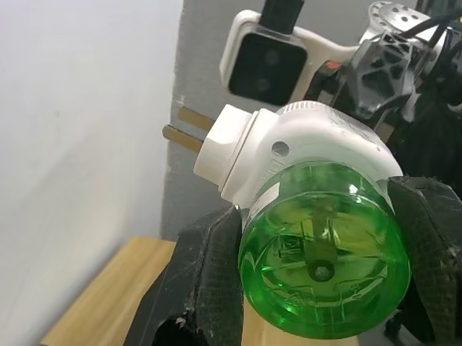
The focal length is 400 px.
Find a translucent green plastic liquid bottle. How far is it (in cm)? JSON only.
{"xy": [323, 259], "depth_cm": 9.4}
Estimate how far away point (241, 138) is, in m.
0.13
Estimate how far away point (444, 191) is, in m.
0.09
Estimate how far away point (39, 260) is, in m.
0.36
